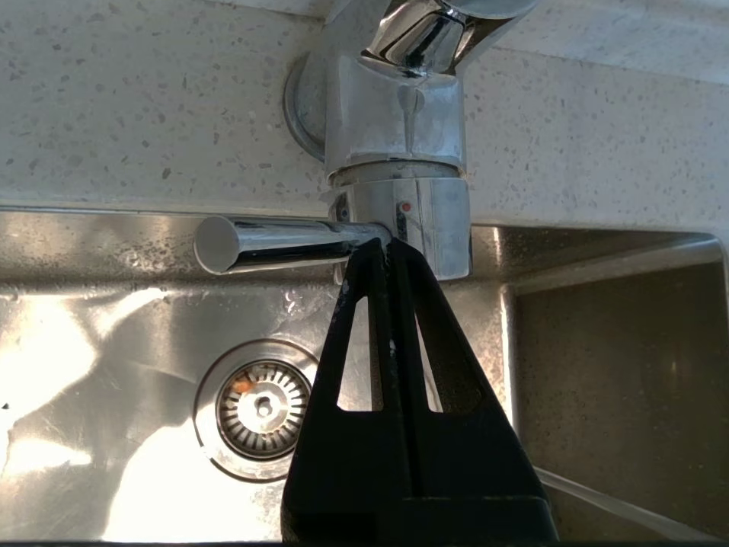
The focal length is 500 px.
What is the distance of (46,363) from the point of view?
0.376 m

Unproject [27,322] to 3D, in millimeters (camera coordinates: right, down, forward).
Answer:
(-263, 38, 371)

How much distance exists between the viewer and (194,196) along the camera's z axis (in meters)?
0.227

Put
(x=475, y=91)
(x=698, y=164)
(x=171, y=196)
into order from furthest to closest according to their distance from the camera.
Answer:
1. (x=698, y=164)
2. (x=475, y=91)
3. (x=171, y=196)

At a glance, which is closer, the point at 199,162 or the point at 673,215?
the point at 199,162

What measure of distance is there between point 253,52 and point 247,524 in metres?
0.381

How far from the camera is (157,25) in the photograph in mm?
222

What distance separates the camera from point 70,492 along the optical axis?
1.232 ft

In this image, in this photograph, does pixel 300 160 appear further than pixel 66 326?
No

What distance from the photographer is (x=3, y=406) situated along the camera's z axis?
363 mm

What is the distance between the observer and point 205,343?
42.1 centimetres

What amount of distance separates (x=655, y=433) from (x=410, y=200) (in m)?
0.310

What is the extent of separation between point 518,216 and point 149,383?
12.49 inches

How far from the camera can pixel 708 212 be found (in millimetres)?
362

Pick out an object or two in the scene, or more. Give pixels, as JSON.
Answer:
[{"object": "lever", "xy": [281, 242]}]

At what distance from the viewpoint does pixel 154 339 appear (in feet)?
1.333

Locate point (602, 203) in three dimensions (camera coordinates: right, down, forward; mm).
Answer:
(155, -46, 329)

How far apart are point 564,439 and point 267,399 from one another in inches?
10.29
